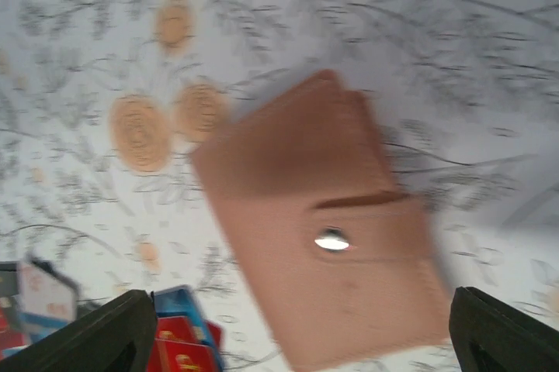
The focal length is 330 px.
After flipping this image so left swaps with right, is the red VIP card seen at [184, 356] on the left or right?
Right.
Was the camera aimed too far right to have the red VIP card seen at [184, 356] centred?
Yes.
